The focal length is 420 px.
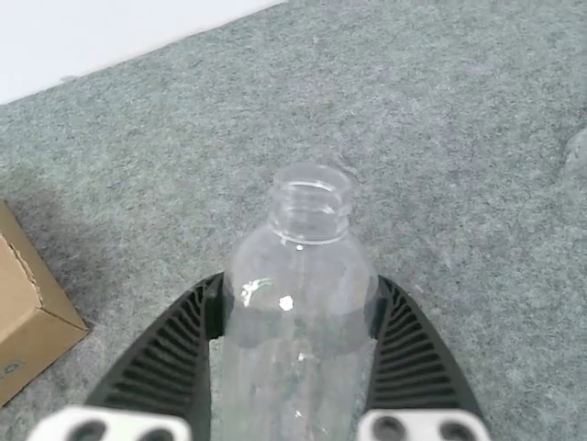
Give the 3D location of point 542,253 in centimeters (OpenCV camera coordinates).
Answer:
(15.0, 2.1, 24.8)

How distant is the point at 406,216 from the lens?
272mm

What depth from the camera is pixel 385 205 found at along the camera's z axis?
0.914 ft

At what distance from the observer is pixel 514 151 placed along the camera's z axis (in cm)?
28.3

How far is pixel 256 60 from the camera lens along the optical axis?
36.0 centimetres

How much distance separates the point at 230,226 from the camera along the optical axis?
288mm

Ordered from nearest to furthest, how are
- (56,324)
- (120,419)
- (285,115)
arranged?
(120,419), (56,324), (285,115)

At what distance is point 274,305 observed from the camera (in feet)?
0.39

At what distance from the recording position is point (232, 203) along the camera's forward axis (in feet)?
0.97

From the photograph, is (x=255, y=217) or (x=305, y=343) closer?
(x=305, y=343)

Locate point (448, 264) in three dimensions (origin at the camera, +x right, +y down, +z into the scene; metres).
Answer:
(0.097, 0.028, 0.254)

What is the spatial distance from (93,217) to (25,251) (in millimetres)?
56

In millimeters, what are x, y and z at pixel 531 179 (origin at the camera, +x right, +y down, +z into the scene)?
(157, -25, 271)

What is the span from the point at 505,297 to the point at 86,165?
31.3cm

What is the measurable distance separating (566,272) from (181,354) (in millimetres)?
234

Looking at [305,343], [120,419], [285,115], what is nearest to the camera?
[120,419]

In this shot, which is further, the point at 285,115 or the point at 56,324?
the point at 285,115

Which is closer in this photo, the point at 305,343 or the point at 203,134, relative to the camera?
the point at 305,343

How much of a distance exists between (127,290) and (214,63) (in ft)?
0.68

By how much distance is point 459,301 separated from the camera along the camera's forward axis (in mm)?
243

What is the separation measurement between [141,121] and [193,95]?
4.9 centimetres

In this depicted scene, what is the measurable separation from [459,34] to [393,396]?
337mm

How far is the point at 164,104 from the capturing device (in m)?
0.35
